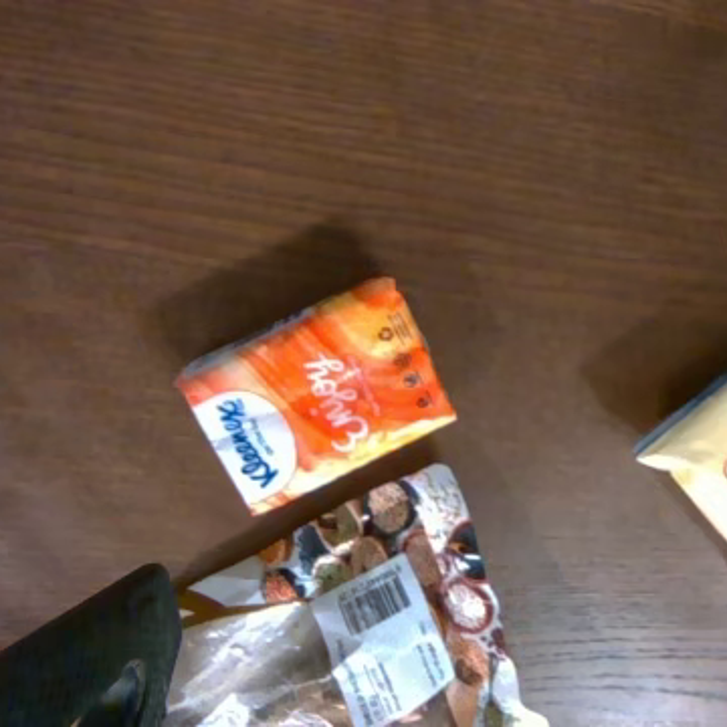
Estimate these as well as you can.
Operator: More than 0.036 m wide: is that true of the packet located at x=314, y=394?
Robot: yes
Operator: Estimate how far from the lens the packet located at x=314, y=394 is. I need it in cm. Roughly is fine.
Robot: 21 cm
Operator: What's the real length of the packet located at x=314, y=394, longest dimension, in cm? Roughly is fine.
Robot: 7 cm
